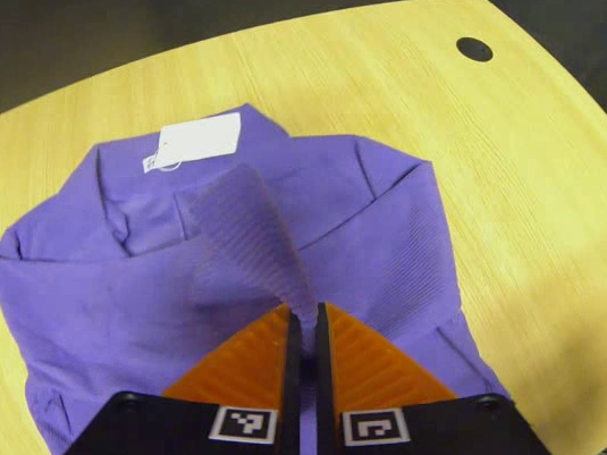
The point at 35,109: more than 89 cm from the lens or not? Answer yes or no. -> No.
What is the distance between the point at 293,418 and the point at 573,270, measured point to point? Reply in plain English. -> Roughly 37.1 cm.
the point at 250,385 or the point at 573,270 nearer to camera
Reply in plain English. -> The point at 250,385 is closer.
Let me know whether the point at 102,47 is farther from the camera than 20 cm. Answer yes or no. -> Yes.
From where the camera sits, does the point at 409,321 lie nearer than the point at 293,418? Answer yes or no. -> No.
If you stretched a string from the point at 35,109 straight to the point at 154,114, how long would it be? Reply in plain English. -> About 21.1 cm.
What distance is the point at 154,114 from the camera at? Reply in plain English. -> Somewhere near 39.5 cm.
